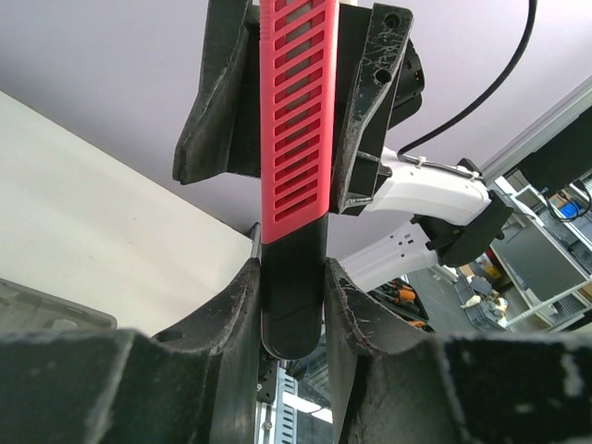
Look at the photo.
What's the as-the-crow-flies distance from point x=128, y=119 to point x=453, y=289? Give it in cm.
365.2
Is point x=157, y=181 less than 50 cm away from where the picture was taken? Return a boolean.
False
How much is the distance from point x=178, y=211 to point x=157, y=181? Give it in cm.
11.5
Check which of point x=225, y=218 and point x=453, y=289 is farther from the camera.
point x=453, y=289
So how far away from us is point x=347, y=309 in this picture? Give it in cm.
9.1
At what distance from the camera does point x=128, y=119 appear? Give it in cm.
70.4
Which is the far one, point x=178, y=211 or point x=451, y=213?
point x=178, y=211
